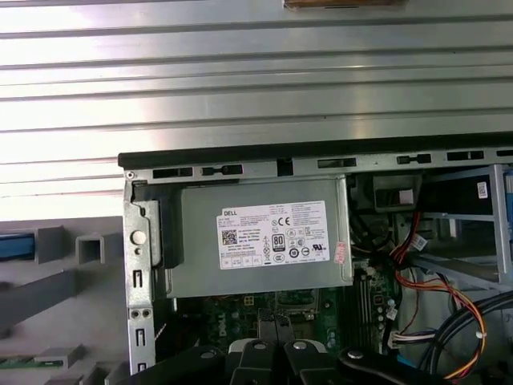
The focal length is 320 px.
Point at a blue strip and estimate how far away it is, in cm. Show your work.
Location: (16, 245)
Edges: (17, 234), (18, 259)
Apparent span = sqrt((18 - 17)^2 + (259 - 234)^2) = 25 px
True span ≈ 2.5 cm
Distance = focal length * true span / apparent span = 320 * 2.5 / 25 = 32.0 cm
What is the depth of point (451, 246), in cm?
36.6
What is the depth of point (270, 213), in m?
0.222
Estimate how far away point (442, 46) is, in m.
0.392
